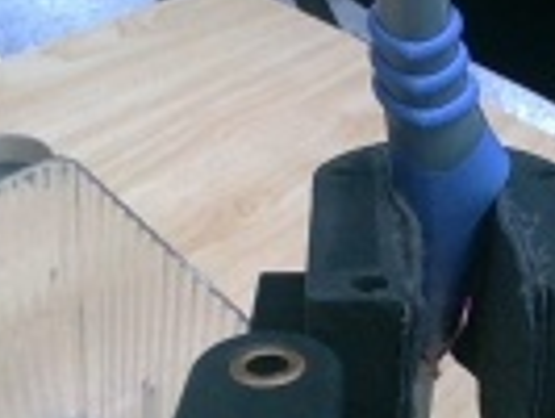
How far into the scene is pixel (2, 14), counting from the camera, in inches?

Close to 72.1 in.

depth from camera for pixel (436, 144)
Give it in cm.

Estimated at 9.2 cm.

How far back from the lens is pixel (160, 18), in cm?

Its depth is about 60.5 cm.

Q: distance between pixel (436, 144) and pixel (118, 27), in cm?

I get 52.2 cm.

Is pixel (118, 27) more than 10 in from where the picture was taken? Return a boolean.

True

